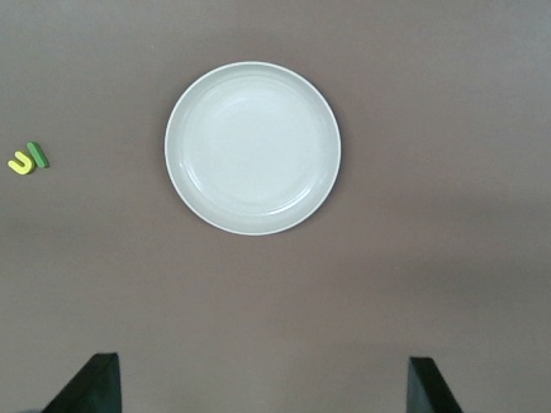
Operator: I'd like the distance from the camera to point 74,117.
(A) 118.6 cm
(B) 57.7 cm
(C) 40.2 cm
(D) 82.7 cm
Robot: B
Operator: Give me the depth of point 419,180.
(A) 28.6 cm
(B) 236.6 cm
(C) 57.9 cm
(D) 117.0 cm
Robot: C
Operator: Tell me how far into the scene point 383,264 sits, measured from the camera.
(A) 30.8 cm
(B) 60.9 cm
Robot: B
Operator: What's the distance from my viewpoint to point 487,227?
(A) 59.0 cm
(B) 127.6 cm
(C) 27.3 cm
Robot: A
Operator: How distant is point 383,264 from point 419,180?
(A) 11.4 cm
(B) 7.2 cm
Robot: A
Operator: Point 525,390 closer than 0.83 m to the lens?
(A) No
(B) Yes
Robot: B
